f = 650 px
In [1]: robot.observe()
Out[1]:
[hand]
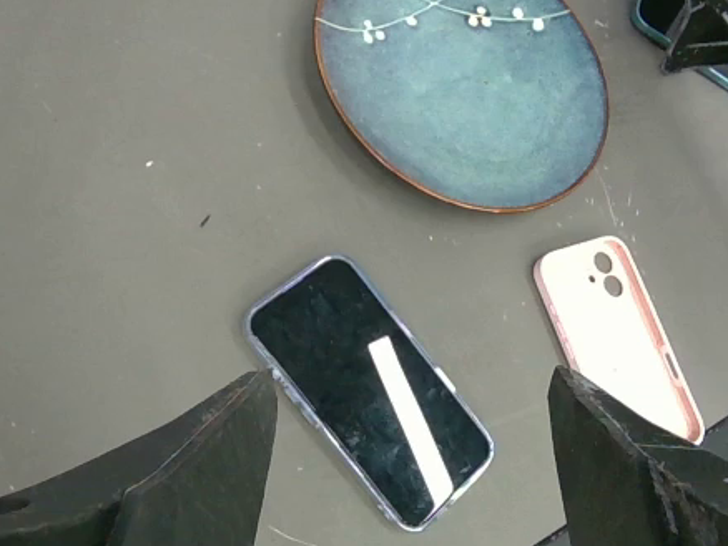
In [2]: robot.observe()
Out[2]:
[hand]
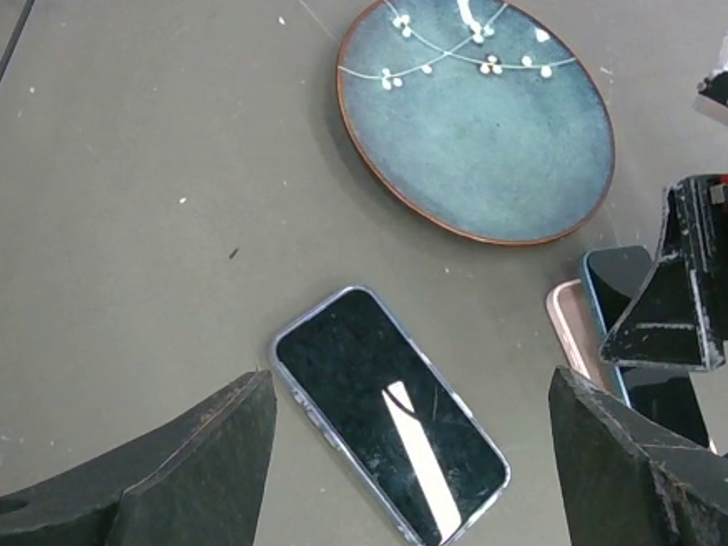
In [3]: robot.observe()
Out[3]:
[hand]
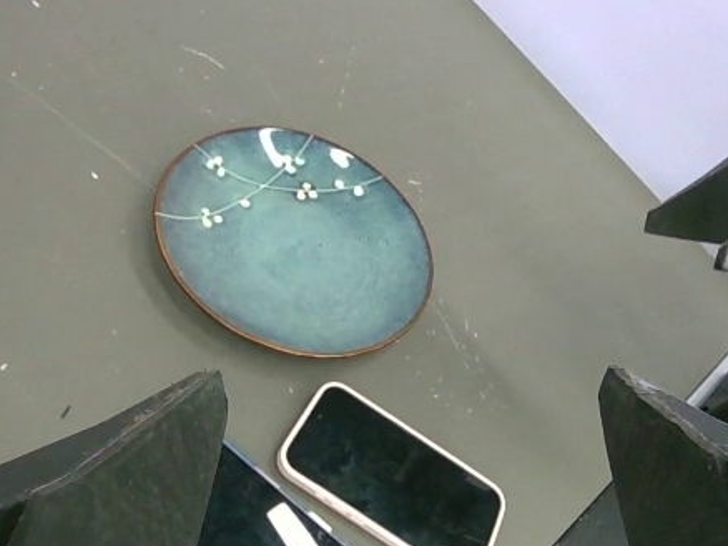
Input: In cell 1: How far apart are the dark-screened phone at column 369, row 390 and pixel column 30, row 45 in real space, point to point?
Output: 26.2 cm.
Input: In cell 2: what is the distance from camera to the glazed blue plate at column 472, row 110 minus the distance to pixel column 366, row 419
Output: 11.2 cm.
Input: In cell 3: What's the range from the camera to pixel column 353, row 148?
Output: 60.4 cm.
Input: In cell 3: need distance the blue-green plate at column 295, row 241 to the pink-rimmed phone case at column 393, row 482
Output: 19.5 cm.
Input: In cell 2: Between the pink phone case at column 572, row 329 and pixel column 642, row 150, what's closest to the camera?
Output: The pink phone case at column 572, row 329.
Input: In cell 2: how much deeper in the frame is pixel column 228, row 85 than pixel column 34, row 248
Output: 7.5 cm.
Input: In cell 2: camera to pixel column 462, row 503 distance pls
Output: 35.5 cm.
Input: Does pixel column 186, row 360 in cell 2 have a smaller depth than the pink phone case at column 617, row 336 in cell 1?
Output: Yes.
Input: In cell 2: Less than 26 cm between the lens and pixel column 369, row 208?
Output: No.
